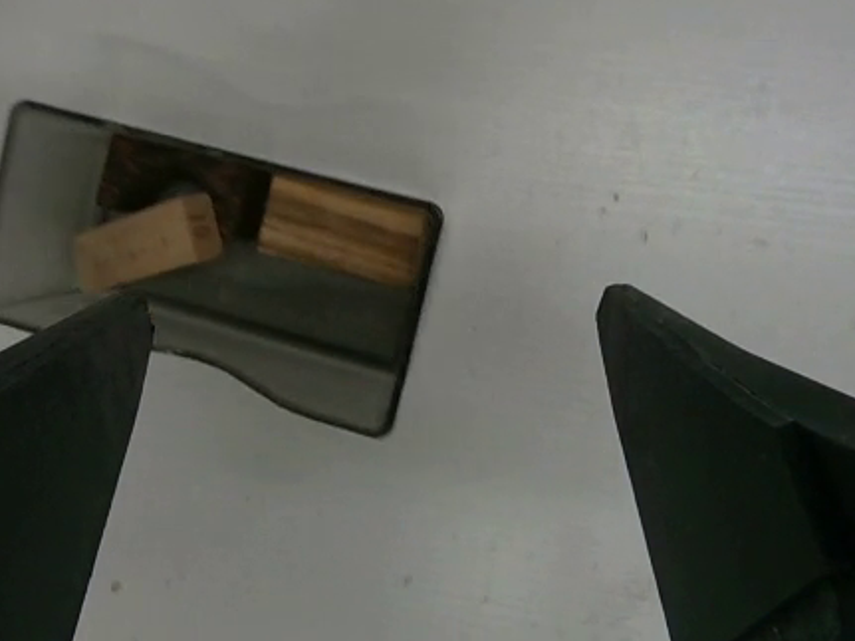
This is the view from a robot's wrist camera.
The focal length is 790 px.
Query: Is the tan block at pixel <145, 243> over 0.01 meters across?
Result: yes
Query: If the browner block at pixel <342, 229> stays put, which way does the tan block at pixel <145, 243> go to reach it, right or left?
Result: right
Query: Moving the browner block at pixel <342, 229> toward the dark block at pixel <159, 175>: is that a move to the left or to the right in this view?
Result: left
